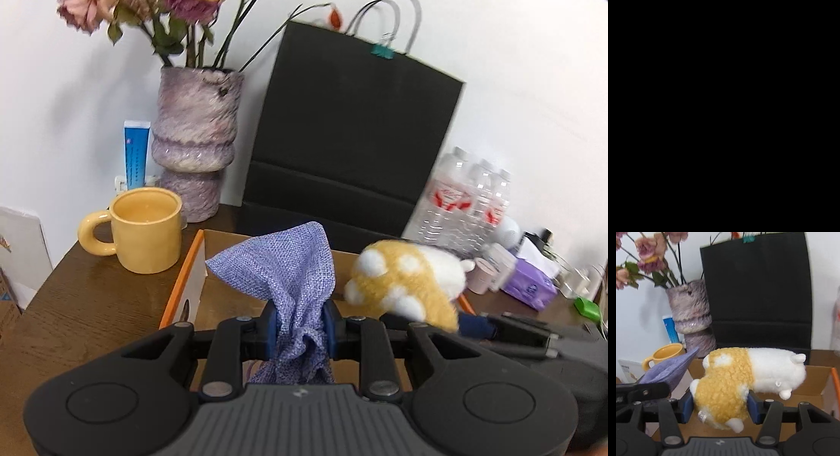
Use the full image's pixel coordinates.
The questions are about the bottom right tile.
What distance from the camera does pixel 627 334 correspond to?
0.845 metres

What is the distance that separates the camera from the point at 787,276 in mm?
292

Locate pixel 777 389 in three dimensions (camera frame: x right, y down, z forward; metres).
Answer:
(0.049, 0.044, 0.149)

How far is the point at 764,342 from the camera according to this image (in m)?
0.387

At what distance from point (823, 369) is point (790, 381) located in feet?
0.526

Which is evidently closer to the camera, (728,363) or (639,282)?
(728,363)

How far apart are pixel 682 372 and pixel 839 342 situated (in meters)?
0.422

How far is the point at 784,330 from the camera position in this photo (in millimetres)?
349

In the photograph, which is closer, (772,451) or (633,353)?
(772,451)

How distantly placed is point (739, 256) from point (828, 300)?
0.277 metres

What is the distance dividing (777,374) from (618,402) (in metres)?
0.140

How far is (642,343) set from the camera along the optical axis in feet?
2.667

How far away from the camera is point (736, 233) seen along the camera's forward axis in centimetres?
37.8

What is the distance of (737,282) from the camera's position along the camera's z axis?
348 mm

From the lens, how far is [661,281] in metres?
0.423

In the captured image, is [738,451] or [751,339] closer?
[738,451]

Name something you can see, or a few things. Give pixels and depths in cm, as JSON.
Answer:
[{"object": "cloth", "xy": [669, 369], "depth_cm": 19.2}]

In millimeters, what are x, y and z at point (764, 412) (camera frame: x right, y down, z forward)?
(23, 42, 91)
